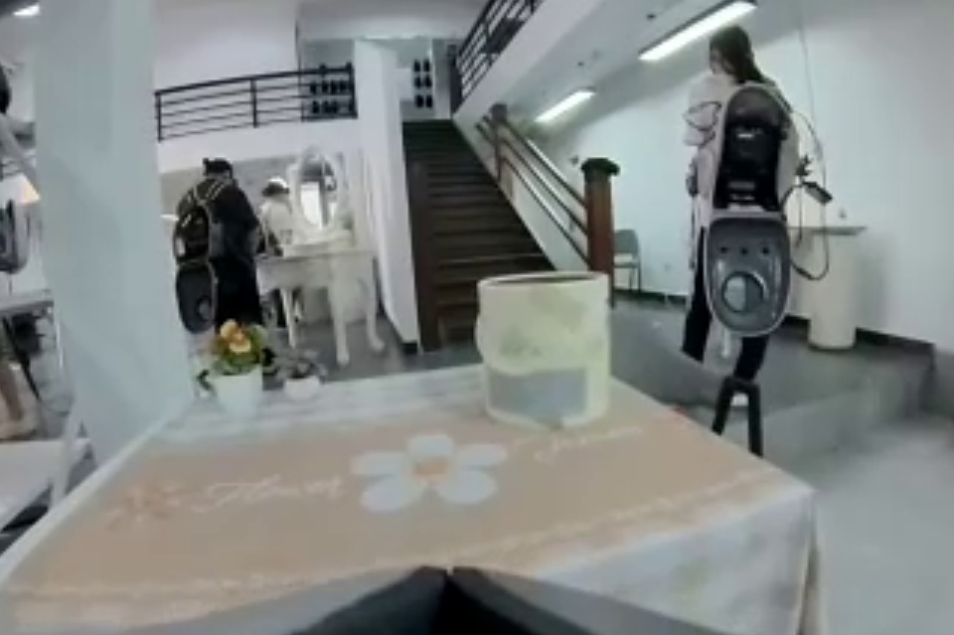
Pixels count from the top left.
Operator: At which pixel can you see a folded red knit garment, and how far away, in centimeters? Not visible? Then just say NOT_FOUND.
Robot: NOT_FOUND
